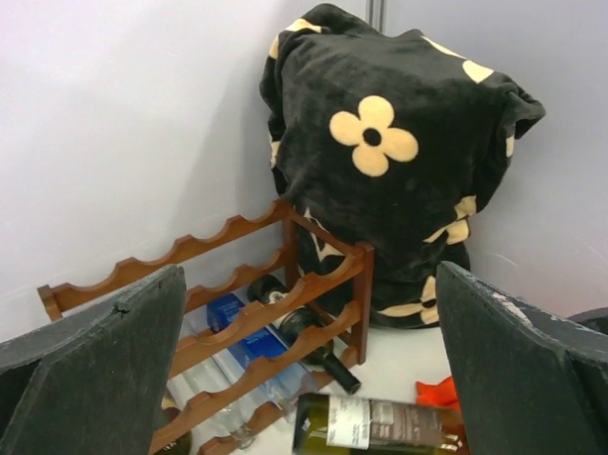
Relative to the photo, should the reddish-brown rack at x=227, y=335 be pushed down or up so it arrives at the bottle at x=373, y=424? down
Relative to the reddish-brown rack at x=227, y=335, is the bottle at x=373, y=424 on the left or the right in the image? right
